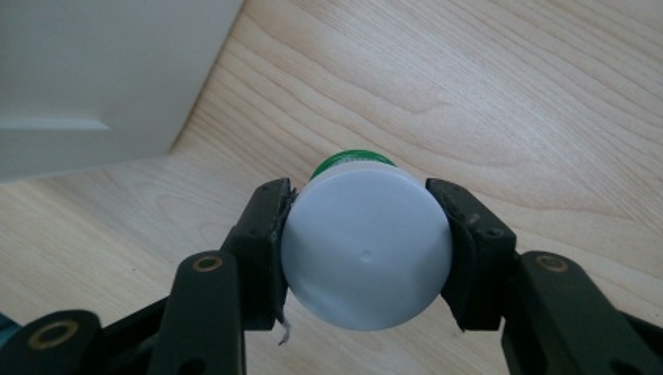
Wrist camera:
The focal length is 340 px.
Question: camera to the spot at pixel [144, 178] longer than camera to the spot at pixel [161, 96]?
Answer: yep

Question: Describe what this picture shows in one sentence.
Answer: A black two-fingered gripper holds a round container with a white top and a bit of green showing, above a light wood-grain surface with a pale grey-white object in the corner.

Question: What's the camera depth reading for the spot at pixel [460, 294] (cm)? Use a full sentence.
Answer: In this image, the depth of the spot at pixel [460, 294] is roughly 7.7 centimetres.

Question: Which one's further back, the wooden table at [501, 86] or the spot at pixel [441, 235]? Use a full sentence.
Answer: Of the wooden table at [501, 86] and the spot at pixel [441, 235], the one with the larger depth is the wooden table at [501, 86].

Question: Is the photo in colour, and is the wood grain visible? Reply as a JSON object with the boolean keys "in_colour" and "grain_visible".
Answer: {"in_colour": true, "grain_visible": true}

Question: From this vantage point, how far off is the white cap at [366, 249] (cm)? Use a full sentence.
Answer: The depth of the white cap at [366, 249] is 8.1 centimetres.

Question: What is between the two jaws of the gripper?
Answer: A container with a round white top is between the jaws.

